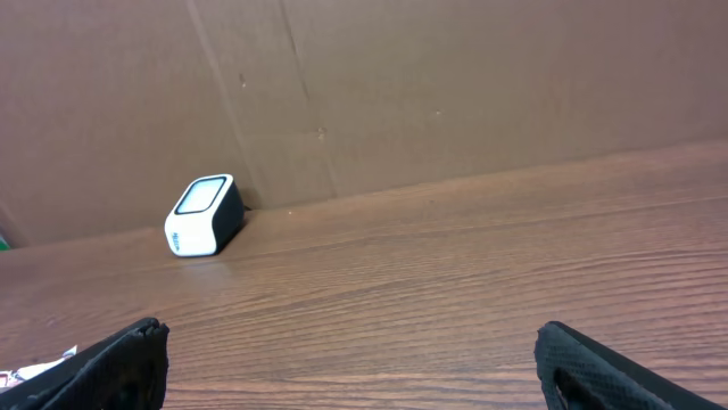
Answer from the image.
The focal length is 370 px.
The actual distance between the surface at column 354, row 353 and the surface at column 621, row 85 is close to 20.7 in.
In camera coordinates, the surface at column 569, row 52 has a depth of 20.3 in.
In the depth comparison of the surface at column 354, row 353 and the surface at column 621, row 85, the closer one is the surface at column 354, row 353.
